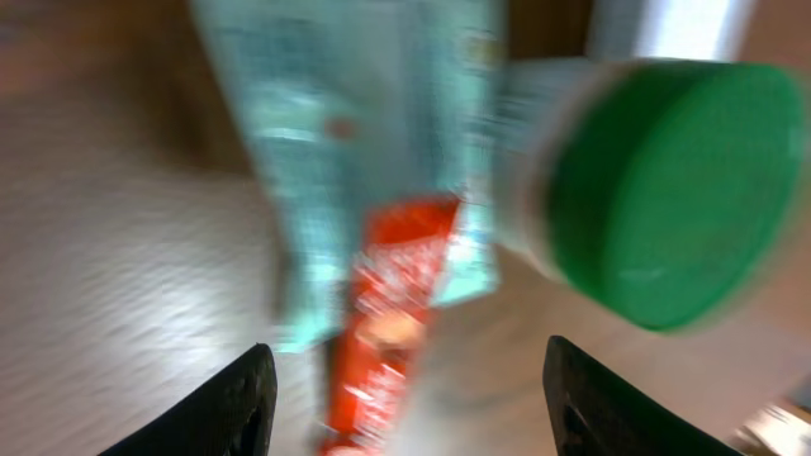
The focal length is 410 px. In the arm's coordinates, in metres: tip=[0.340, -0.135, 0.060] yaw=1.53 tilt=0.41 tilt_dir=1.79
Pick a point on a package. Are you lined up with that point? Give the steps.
Package: at (398, 265)
Going straight down, the gripper lands at: (353, 300)
Error right in the picture ~ 0.012 m
Error up in the picture ~ 0.013 m
Picture right, in the arm's axes = (cos(yaw), sin(yaw)) = (cos(1.53), sin(1.53)) = (0.041, 0.999)
Picture up, in the arm's axes = (-sin(yaw), cos(yaw)) = (-0.999, 0.041)
Move = error right * picture right + error up * picture up = 0.012 * (0.041, 0.999) + 0.013 * (-0.999, 0.041) = (-0.012, 0.013) m
Goal = tip + move = (0.340, -0.135) + (-0.012, 0.013) = (0.328, -0.122) m
Length of the move = sqrt((-0.012)**2 + 0.013**2) = 0.018 m
Lined up (within 0.02 m)? 0.018 < 0.02, so yes
